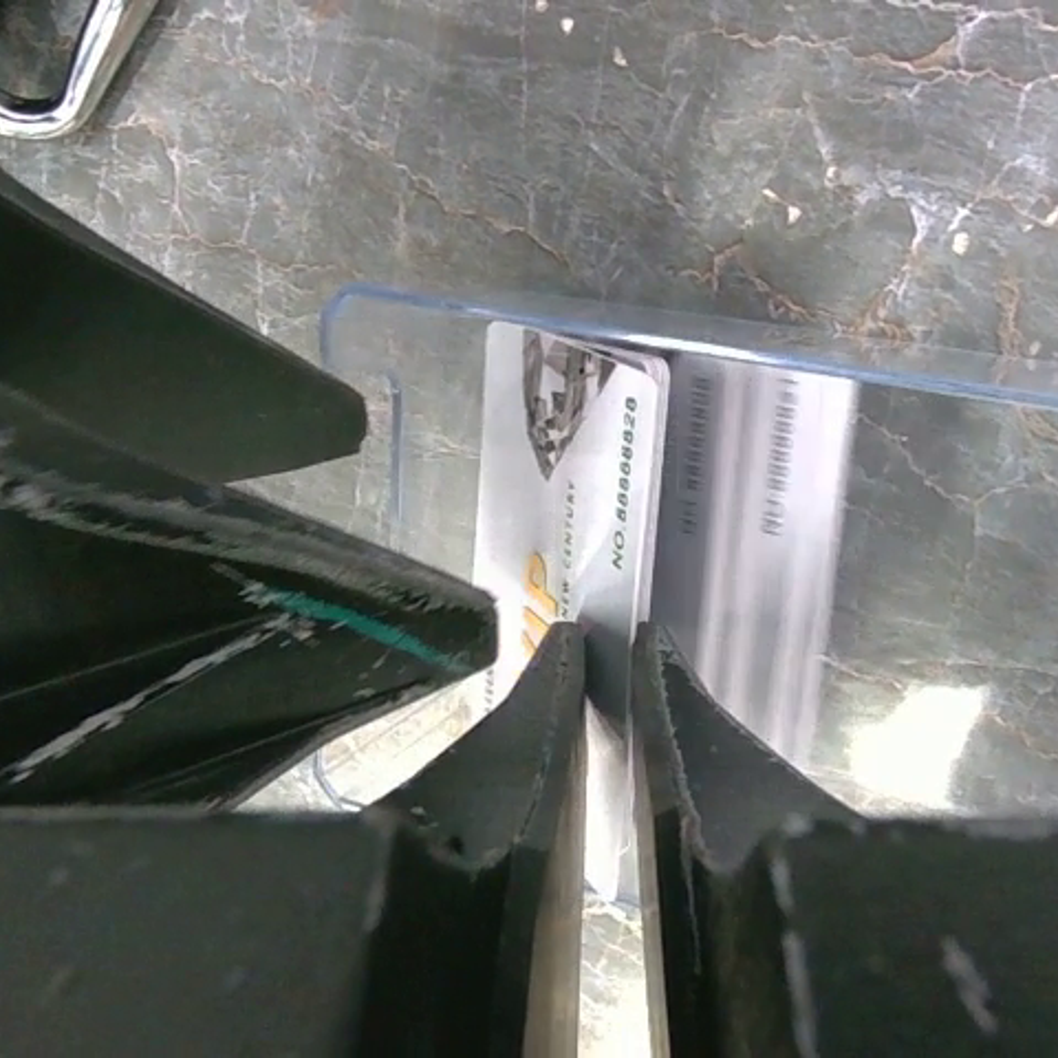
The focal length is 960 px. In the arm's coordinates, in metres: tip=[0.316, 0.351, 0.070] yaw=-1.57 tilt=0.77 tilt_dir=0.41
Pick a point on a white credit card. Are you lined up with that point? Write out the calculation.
White credit card: at (569, 391)
Where the gripper would land, going straight down: (717, 562)
Gap right in the picture: about -0.006 m
Gap up in the picture: about 0.039 m
Picture right, in the arm's axes = (cos(yaw), sin(yaw)) = (cos(-1.57), sin(-1.57)) = (0.001, -1.000)
Picture up, in the arm's axes = (-sin(yaw), cos(yaw)) = (1.000, 0.001)
Move = gap right * picture right + gap up * picture up = -0.006 * (0.001, -1.000) + 0.039 * (1.000, 0.001) = (0.039, 0.006) m
Goal = tip + move = (0.316, 0.351) + (0.039, 0.006) = (0.355, 0.357) m
Length of the move = sqrt(0.039^2 + 0.006^2) = 0.039 m
Lined up (within 0.02 m)? 0.039 >= 0.02, so no
